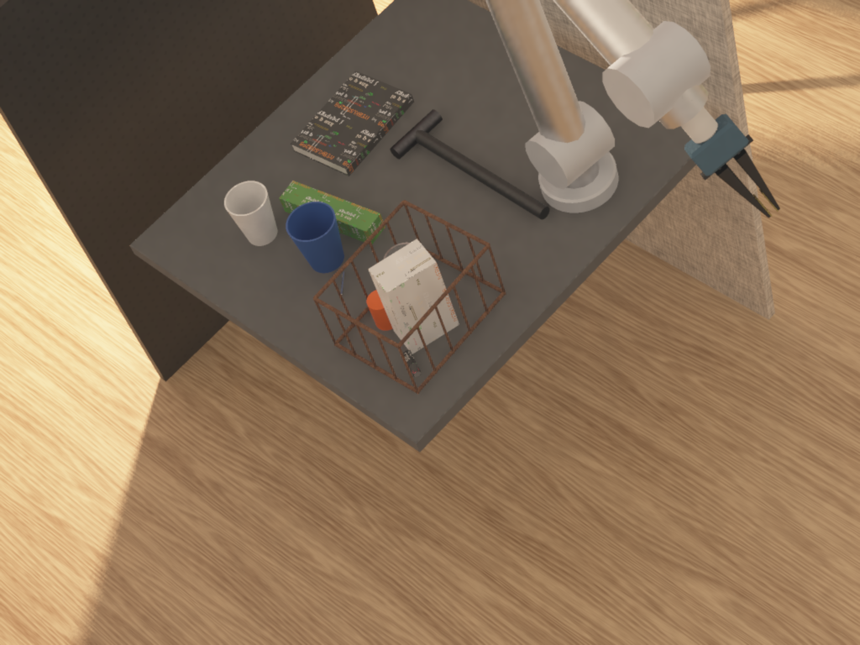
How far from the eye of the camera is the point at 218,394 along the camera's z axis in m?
4.020

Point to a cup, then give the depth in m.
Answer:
[317, 235], 3.349 m

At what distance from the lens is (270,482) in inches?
151.87

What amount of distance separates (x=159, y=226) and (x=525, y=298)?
728mm

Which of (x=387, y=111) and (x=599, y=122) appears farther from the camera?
(x=387, y=111)

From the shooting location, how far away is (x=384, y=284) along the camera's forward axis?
10.051 ft

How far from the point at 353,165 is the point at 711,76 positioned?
0.658 meters

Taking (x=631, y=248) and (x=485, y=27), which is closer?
(x=485, y=27)

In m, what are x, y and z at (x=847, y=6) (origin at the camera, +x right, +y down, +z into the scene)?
(0.929, -0.703, 4.254)

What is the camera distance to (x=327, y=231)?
3249mm

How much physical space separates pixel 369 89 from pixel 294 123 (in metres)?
0.156

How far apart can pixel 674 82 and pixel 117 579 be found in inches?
67.86

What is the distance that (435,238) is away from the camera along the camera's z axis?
324.1 cm

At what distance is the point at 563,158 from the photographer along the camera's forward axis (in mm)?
3184

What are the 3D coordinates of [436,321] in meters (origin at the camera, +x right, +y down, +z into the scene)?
(0.010, -0.002, 3.165)

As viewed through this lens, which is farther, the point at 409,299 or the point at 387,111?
the point at 387,111

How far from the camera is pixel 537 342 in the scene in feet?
12.827

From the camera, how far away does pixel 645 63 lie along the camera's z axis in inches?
103.90
